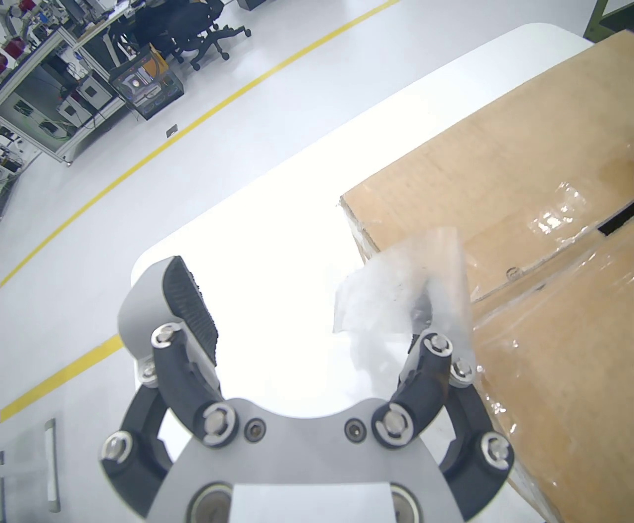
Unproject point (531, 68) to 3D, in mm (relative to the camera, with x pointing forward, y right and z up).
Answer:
(356, 384, 335)

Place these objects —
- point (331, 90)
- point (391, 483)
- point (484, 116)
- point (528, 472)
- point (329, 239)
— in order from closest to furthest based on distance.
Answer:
point (391, 483)
point (528, 472)
point (484, 116)
point (329, 239)
point (331, 90)

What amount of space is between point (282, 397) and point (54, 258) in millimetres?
2598

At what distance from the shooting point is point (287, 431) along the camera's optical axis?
5.8 cm

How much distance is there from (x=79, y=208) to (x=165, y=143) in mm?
1018

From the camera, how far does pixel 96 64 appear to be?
196.4 centimetres

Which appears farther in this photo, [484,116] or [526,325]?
[484,116]

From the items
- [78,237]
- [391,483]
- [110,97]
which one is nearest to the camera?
[391,483]

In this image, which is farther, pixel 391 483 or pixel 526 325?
pixel 526 325

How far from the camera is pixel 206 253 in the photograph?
0.443 meters

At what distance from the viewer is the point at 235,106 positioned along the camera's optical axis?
68.58 inches

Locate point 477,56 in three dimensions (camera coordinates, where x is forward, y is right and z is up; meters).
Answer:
(0.402, 0.316, 0.386)

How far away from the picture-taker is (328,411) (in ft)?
0.920

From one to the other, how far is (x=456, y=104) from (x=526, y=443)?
0.475 metres

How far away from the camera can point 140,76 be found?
195.5 cm

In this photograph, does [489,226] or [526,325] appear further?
[489,226]

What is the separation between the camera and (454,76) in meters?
0.402

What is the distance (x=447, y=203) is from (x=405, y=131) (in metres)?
0.305

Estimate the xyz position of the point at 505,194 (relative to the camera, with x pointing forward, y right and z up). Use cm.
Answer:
(15.0, 13.1, 4.6)

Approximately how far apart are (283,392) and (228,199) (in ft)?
1.214

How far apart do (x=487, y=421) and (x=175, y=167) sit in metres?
2.070

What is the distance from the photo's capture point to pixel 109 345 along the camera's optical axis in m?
1.288

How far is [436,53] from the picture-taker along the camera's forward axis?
129.2 cm
